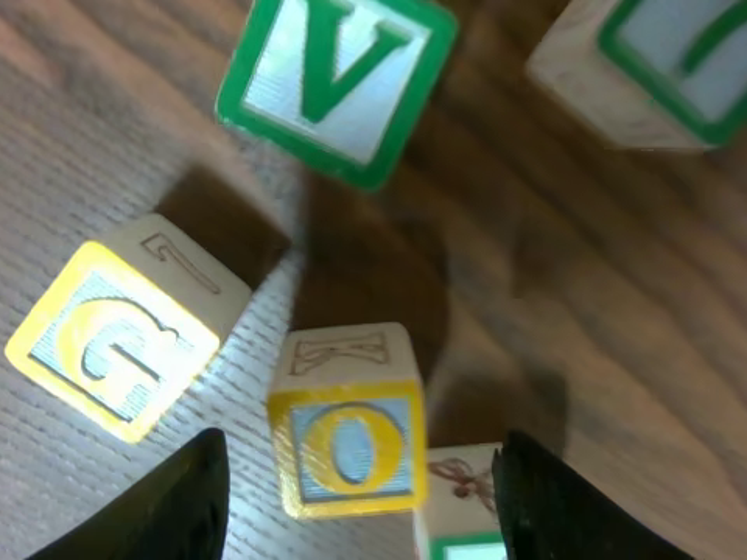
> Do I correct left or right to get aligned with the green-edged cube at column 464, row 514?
right
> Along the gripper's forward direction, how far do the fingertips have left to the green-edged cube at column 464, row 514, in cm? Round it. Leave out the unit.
1
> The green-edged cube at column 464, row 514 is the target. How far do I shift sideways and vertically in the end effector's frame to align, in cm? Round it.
3 right, 3 down
